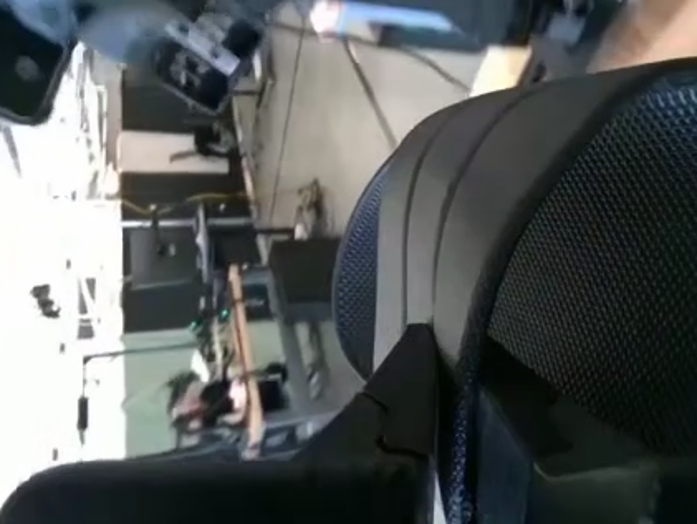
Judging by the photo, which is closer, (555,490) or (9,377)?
(555,490)

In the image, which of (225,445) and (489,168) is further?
(225,445)

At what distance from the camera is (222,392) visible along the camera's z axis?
12.070 feet

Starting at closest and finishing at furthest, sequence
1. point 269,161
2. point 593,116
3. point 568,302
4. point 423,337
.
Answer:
1. point 593,116
2. point 423,337
3. point 568,302
4. point 269,161

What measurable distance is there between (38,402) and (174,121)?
7.588 feet

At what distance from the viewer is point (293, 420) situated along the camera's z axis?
131.49 inches

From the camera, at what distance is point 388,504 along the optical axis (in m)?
0.04

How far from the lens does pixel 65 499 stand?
0.04 metres

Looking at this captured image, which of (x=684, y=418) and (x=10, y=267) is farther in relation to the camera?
(x=10, y=267)

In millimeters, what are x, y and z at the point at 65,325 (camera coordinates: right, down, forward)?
(-1756, 398, 3534)

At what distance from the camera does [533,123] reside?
0.09 m

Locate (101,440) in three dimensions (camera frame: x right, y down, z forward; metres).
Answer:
(-1.480, 1.076, 3.398)

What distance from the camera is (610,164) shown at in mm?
112

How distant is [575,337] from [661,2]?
51.4 centimetres

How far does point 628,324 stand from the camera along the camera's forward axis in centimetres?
12.8

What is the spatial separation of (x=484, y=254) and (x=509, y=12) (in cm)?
54.0

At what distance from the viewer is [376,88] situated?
3014mm

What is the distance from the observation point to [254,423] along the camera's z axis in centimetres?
330.1

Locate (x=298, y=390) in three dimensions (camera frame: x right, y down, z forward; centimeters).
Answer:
(-30.2, 80.2, 340.8)

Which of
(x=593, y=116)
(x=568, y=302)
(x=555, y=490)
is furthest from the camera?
(x=568, y=302)

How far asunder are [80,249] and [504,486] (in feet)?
13.45

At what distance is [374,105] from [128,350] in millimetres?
2251

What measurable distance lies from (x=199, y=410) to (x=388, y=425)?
3.82 metres
